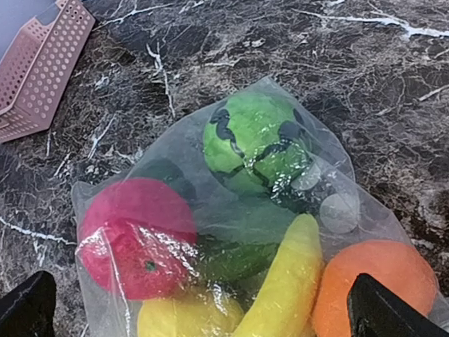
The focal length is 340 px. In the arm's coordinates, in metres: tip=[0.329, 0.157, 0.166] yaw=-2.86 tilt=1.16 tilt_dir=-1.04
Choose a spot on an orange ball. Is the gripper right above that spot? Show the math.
Orange ball: pixel (397, 269)
Where the gripper would land: (288, 313)
Offset right in the picture ≈ 0.059 m
Offset up in the picture ≈ 0.012 m
Picture right, in the arm's axes = (cos(yaw), sin(yaw)) = (cos(-2.86), sin(-2.86)) = (-0.961, -0.278)
Picture up, in the arm's axes = (-sin(yaw), cos(yaw)) = (0.278, -0.961)
Move = offset right × picture right + offset up × picture up = 0.059 × (-0.961, -0.278) + 0.012 × (0.278, -0.961) = (-0.053, -0.028) m
Goal = tip + move = (0.329, 0.157) + (-0.053, -0.028) = (0.276, 0.129) m
Distance to move = √((-0.053)² + (-0.028)²) = 0.060 m
Lined up (within 0.02 m)? 0.060 ≥ 0.02, so no
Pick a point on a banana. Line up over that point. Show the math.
Banana: pixel (276, 293)
Where the gripper would land: (288, 313)
Offset right in the picture ≈ -0.007 m
Offset up in the picture ≈ 0.012 m
Picture right, in the arm's axes = (cos(yaw), sin(yaw)) = (cos(-2.86), sin(-2.86)) = (-0.961, -0.278)
Picture up, in the arm's axes = (-sin(yaw), cos(yaw)) = (0.278, -0.961)
Move = offset right × picture right + offset up × picture up = -0.007 × (-0.961, -0.278) + 0.012 × (0.278, -0.961) = (0.010, -0.010) m
Goal = tip + move = (0.329, 0.157) + (0.010, -0.010) = (0.339, 0.147) m
Distance to move = √(0.010² + (-0.010)²) = 0.014 m
Lined up before the move (within 0.02 m)? 0.014 < 0.02, so yes
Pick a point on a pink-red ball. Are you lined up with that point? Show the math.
Pink-red ball: pixel (136, 238)
Where the gripper would land: (288, 313)
Offset right in the picture ≈ -0.064 m
Offset up in the picture ≈ 0.040 m
Picture right, in the arm's axes = (cos(yaw), sin(yaw)) = (cos(-2.86), sin(-2.86)) = (-0.961, -0.278)
Picture up, in the arm's axes = (-sin(yaw), cos(yaw)) = (0.278, -0.961)
Move = offset right × picture right + offset up × picture up = -0.064 × (-0.961, -0.278) + 0.040 × (0.278, -0.961) = (0.073, -0.021) m
Goal = tip + move = (0.329, 0.157) + (0.073, -0.021) = (0.402, 0.136) m
Distance to move = √(0.073² + (-0.021)²) = 0.076 m
Lined up (within 0.02 m)? 0.076 ≥ 0.02, so no
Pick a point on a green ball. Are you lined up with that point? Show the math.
Green ball: pixel (252, 138)
Where the gripper would land: (288, 313)
Offset right in the picture ≈ -0.009 m
Offset up in the picture ≈ 0.109 m
Picture right, in the arm's axes = (cos(yaw), sin(yaw)) = (cos(-2.86), sin(-2.86)) = (-0.961, -0.278)
Picture up, in the arm's axes = (-sin(yaw), cos(yaw)) = (0.278, -0.961)
Move = offset right × picture right + offset up × picture up = -0.009 × (-0.961, -0.278) + 0.109 × (0.278, -0.961) = (0.039, -0.102) m
Goal = tip + move = (0.329, 0.157) + (0.039, -0.102) = (0.368, 0.055) m
Distance to move = √(0.039² + (-0.102)²) = 0.109 m
Lined up (within 0.02 m)? 0.109 ≥ 0.02, so no
